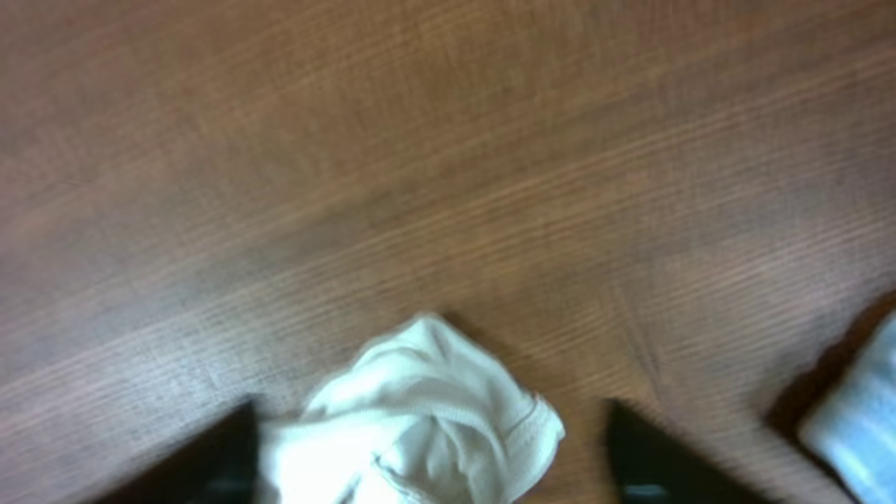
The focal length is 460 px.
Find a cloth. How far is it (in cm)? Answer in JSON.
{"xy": [422, 429], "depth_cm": 14.9}
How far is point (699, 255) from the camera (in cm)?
14.2
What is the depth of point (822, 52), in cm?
14.4
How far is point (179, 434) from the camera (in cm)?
16.2
